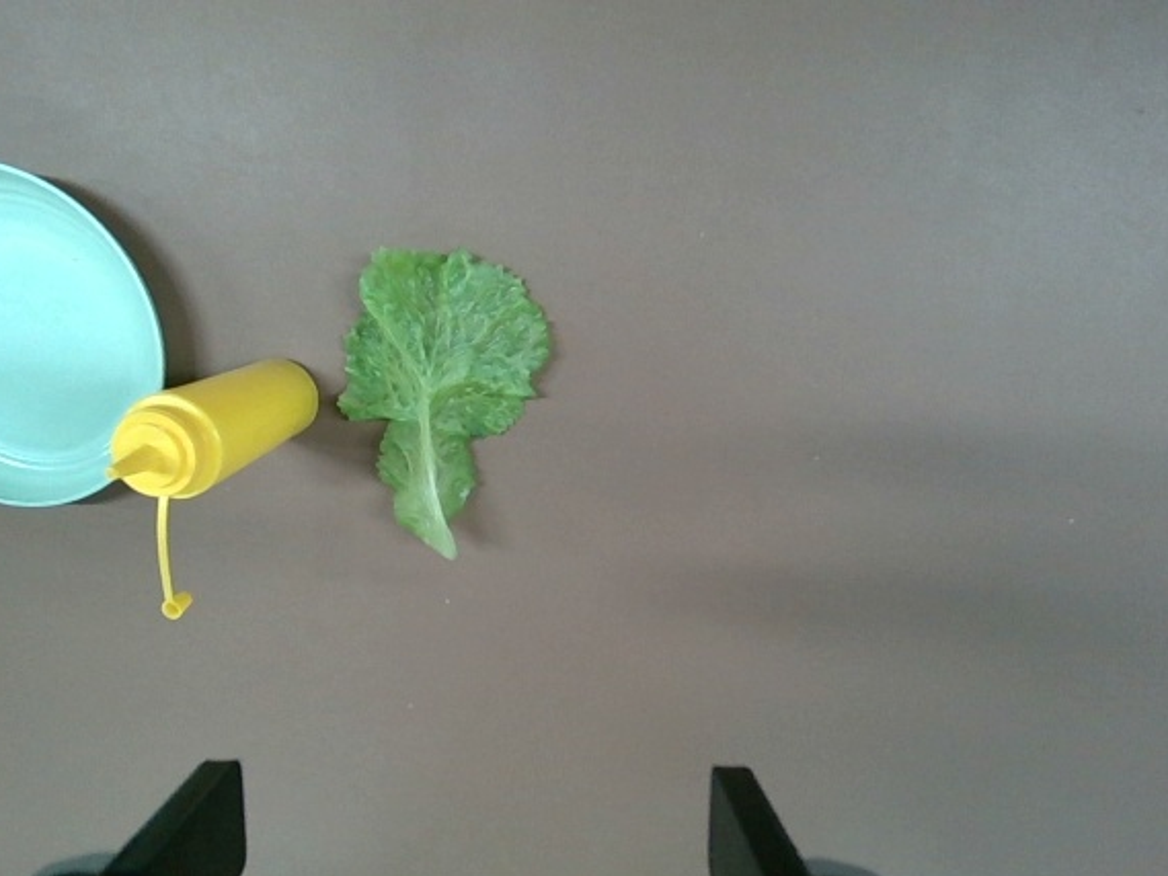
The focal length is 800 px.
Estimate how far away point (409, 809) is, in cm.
56.2
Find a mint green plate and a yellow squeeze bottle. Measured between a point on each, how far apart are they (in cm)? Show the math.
Mint green plate: pixel (19, 339), depth ≈ 47.4 cm
Yellow squeeze bottle: pixel (187, 435), depth ≈ 33.5 cm
Offset across the image ≈ 17.7 cm
Depth offset = 47.4 − 33.5 = 13.9 cm
Total distance = √(offset across the image² + depth offset²) = √(17.7² + 13.9²) = 22.5 cm
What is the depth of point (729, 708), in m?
0.52
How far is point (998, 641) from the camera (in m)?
0.49
